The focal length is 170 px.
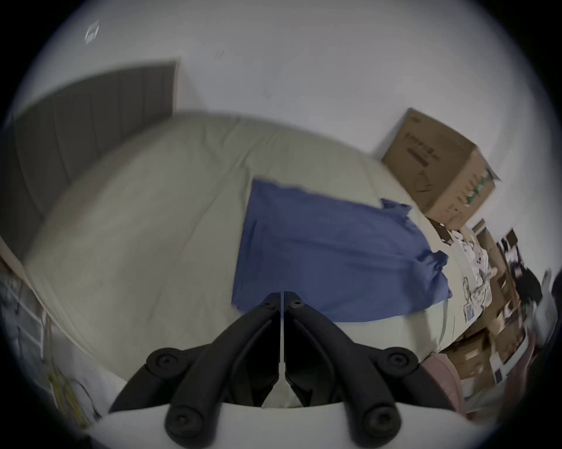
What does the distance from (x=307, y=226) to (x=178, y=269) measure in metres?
0.224

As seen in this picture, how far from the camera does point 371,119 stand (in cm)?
86.2

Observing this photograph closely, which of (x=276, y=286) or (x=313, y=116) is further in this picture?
(x=313, y=116)

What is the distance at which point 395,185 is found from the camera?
0.612 m

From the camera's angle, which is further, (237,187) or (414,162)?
(414,162)

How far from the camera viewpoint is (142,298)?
151 mm

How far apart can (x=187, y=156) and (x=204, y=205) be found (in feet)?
0.596

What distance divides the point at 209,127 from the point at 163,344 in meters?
0.603

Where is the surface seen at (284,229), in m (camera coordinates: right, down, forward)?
(0.006, 0.007, 0.284)

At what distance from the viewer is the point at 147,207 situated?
23.4cm

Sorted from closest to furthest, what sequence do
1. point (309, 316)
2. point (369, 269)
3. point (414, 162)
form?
point (309, 316)
point (369, 269)
point (414, 162)

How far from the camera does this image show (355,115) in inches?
33.60

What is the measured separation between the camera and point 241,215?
281mm

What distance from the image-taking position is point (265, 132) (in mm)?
539

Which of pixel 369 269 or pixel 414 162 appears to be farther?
pixel 414 162

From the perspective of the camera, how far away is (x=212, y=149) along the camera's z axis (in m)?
0.389

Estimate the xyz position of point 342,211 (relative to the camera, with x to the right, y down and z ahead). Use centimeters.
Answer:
(13.7, -3.0, 35.5)

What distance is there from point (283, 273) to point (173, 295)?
0.502 feet

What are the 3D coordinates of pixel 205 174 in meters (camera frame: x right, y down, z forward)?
(-0.162, -0.109, 0.322)

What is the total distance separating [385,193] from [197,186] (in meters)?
0.581

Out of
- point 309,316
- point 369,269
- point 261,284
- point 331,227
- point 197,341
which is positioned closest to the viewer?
point 309,316

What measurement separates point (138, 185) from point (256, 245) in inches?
11.10

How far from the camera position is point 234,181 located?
33.0 cm
